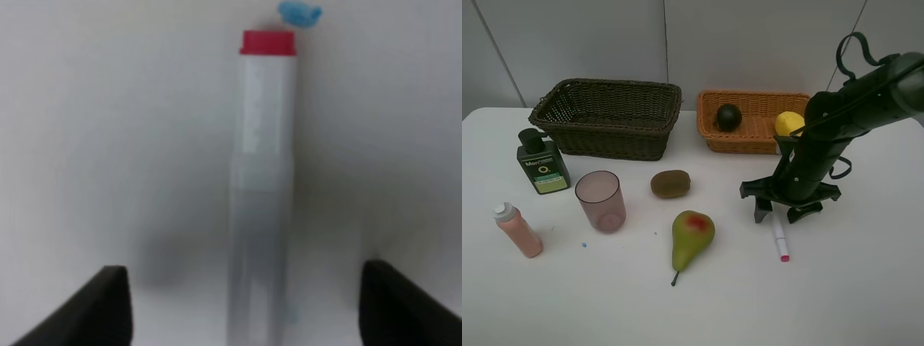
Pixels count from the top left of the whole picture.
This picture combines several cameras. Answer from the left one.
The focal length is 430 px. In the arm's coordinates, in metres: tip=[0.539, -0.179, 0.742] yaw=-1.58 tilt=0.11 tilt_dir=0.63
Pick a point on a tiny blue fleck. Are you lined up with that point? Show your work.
Tiny blue fleck: pixel (299, 11)
Going straight down, the gripper lands at: (248, 275)
Offset right in the picture ≈ 0.013 m
Offset up in the picture ≈ 0.072 m
Picture right, in the arm's axes = (cos(yaw), sin(yaw)) = (cos(-1.58), sin(-1.58)) = (-0.009, -1.000)
Picture up, in the arm's axes = (-sin(yaw), cos(yaw)) = (1.000, -0.009)
Move = offset right * picture right + offset up * picture up = 0.013 * (-0.009, -1.000) + 0.072 * (1.000, -0.009) = (0.072, -0.014) m
Target = tip + move = (0.539, -0.179) + (0.072, -0.014) = (0.611, -0.193) m
Length of the move = sqrt(0.072^2 + (-0.014)^2) = 0.073 m
Lined up (within 0.02 m)? 0.073 >= 0.02, so no
